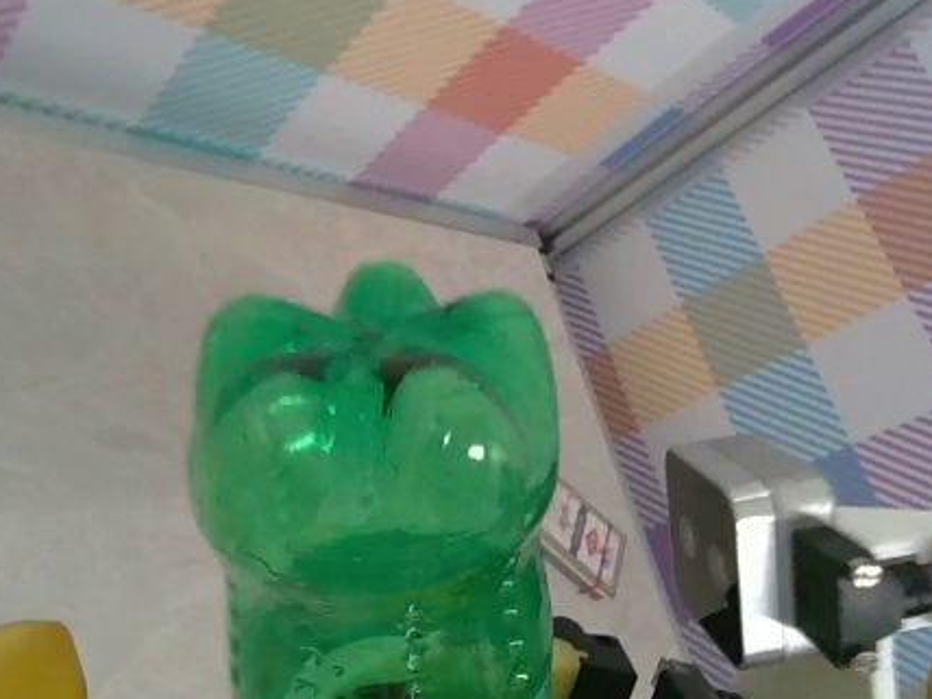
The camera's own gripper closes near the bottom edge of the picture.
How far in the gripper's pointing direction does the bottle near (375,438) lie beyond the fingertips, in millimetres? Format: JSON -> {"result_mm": 37}
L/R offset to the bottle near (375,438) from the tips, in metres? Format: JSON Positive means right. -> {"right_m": -0.018}
